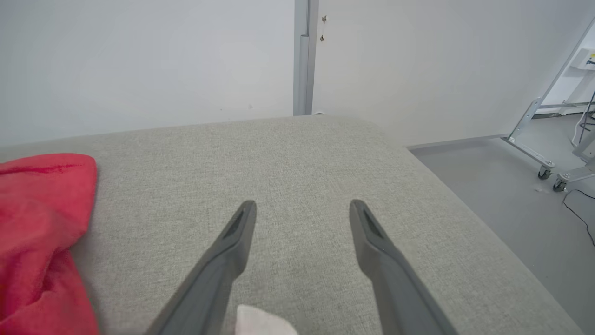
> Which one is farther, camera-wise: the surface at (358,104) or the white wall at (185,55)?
the surface at (358,104)
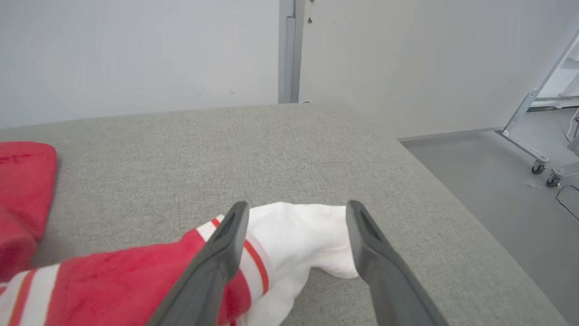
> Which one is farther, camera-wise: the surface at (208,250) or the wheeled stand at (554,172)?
the wheeled stand at (554,172)
